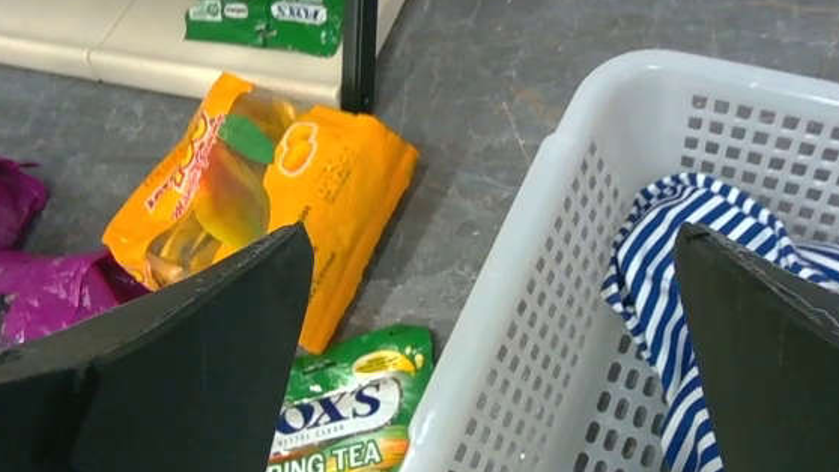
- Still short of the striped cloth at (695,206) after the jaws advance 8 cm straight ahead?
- Yes.
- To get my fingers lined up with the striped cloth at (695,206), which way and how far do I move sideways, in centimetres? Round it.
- 10 cm right, approximately.
